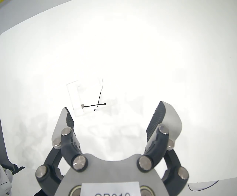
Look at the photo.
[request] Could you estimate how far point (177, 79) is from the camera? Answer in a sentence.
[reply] The distance between the camera and point (177, 79) comes out to 23 cm.
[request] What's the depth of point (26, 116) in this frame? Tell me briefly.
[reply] In camera coordinates, point (26, 116) has a depth of 32 cm.
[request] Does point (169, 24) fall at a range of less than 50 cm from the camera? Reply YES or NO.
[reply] YES.
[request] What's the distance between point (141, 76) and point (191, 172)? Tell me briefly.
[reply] distance from point (141, 76) to point (191, 172) is roughly 30 cm
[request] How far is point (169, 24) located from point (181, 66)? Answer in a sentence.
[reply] A string stretched from point (169, 24) to point (181, 66) would measure 13 cm.
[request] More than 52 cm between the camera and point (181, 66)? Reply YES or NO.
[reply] NO.
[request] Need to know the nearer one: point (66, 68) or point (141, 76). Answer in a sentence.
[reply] Of point (66, 68) and point (141, 76), the one in front from the camera's view is point (141, 76).
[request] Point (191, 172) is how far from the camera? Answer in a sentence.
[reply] Seen from the camera, point (191, 172) lies at a depth of 23 cm.
